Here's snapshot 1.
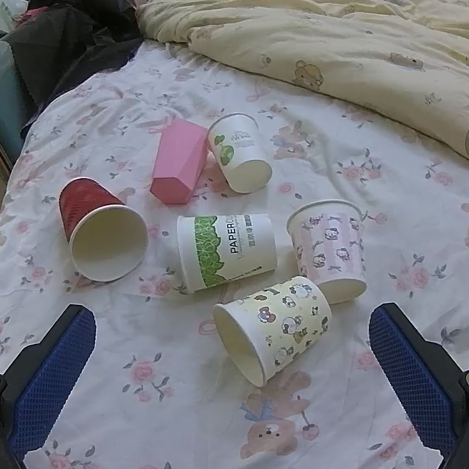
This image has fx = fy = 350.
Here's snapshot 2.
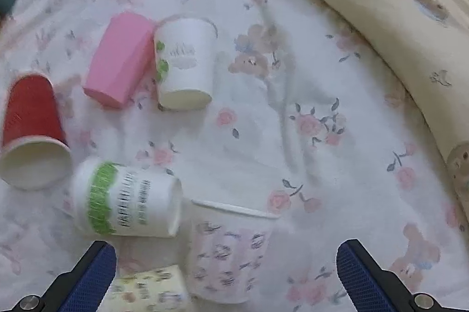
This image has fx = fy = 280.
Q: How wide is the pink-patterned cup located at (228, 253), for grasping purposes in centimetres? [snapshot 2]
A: 5.6
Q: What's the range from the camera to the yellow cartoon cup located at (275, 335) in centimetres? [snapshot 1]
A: 22.6
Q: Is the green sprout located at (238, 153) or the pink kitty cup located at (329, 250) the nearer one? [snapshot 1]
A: pink kitty cup
